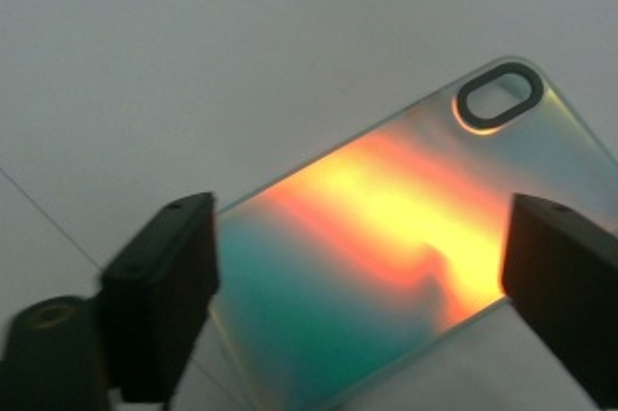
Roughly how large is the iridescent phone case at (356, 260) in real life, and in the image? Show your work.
Actual span: about 15.2 cm
Endpoints: (226, 340), (580, 123)
Span in the image = sqrt((580 - 226)^2 + (340 - 123)^2) = 415 px
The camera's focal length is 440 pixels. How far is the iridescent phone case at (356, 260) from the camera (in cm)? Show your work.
Distance from the camera = focal length * actual span / span in the image = 440 * 15.2 / 415 = 16.1 cm
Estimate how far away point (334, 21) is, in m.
0.179
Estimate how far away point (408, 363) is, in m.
0.147
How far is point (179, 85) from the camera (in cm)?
17.6
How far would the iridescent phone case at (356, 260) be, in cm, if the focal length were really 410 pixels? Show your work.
Distance from the camera = focal length * actual span / span in the image = 410 * 15.2 / 415 = 15.0 cm
